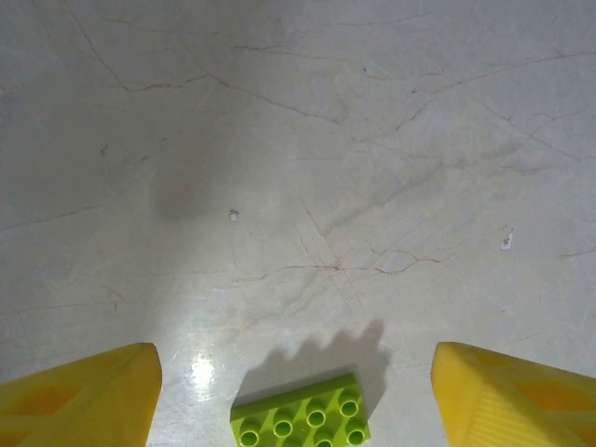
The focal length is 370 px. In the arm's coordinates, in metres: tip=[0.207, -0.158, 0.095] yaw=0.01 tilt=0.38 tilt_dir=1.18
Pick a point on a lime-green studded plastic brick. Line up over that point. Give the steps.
Lime-green studded plastic brick: at (321, 414)
Going straight down, the gripper lands at: (267, 283)
Gap right in the image ≈ 0.024 m
Gap up in the image ≈ -0.062 m
Image right, in the arm's axes = (cos(yaw), sin(yaw)) = (cos(0.01), sin(0.01)) = (1.000, 0.010)
Image up, in the arm's axes = (-sin(yaw), cos(yaw)) = (-0.010, 1.000)
Move = gap right * image right + gap up * image up = 0.024 * (1.000, 0.010) + (-0.062) * (-0.010, 1.000) = (0.025, -0.062) m
Target = tip + move = (0.207, -0.158) + (0.025, -0.062) = (0.232, -0.220) m
Length of the move = sqrt(0.025^2 + (-0.062)^2) = 0.067 m
Lined up before the move (within 0.02 m)? 0.067 >= 0.02, so no
